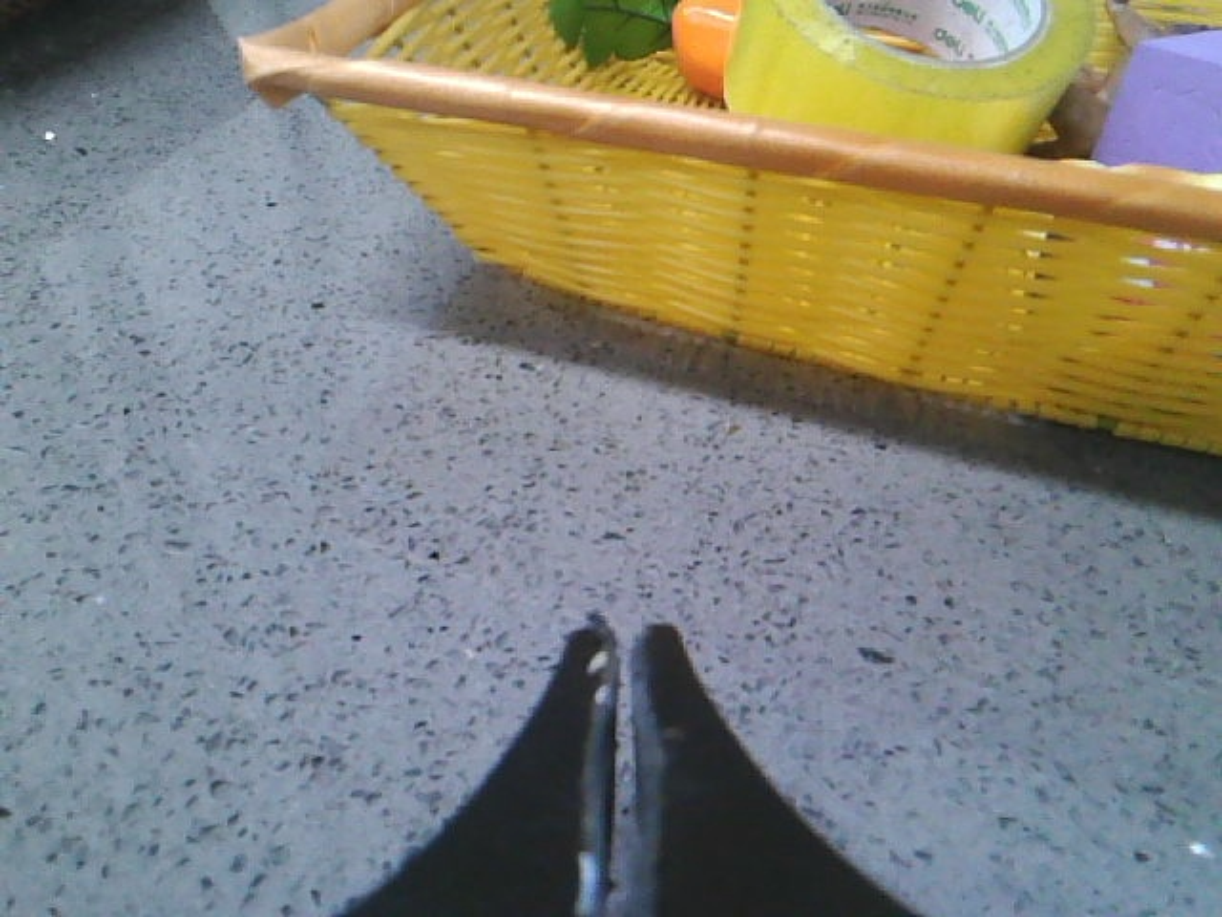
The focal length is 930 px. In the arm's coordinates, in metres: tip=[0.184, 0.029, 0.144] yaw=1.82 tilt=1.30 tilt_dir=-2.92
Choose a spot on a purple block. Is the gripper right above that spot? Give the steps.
Purple block: at (1165, 106)
Spot straight below the gripper: (606, 850)
Gap right in the picture ≈ 0.170 m
Gap up in the picture ≈ 0.212 m
Picture right, in the arm's axes = (cos(yaw), sin(yaw)) = (cos(1.82), sin(1.82)) = (-0.247, 0.969)
Picture up, in the arm's axes = (-sin(yaw), cos(yaw)) = (-0.969, -0.247)
Move = gap right · picture right + gap up · picture up = 0.170 · (-0.247, 0.969) + 0.212 · (-0.969, -0.247) = (-0.247, 0.112) m
Target = tip + move = (0.184, 0.029) + (-0.247, 0.112) = (-0.063, 0.141) m
Distance to move = √((-0.247)² + 0.112²) = 0.271 m
Lined up (within 0.02 m)? 0.271 ≥ 0.02, so no
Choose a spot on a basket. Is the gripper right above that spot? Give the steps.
Basket: at (764, 230)
Spot straight below the gripper: (606, 850)
Gap right in the picture ≈ 0.031 m
Gap up in the picture ≈ 0.108 m
Picture right, in the arm's axes = (cos(yaw), sin(yaw)) = (cos(1.82), sin(1.82)) = (-0.247, 0.969)
Picture up, in the arm's axes = (-sin(yaw), cos(yaw)) = (-0.969, -0.247)
Move = gap right · picture right + gap up · picture up = 0.031 · (-0.247, 0.969) + 0.108 · (-0.969, -0.247) = (-0.112, 0.003) m
Target = tip + move = (0.184, 0.029) + (-0.112, 0.003) = (0.072, 0.032) m
Distance to move = √((-0.112)² + 0.003²) = 0.112 m
Lined up (within 0.02 m)? 0.112 ≥ 0.02, so no
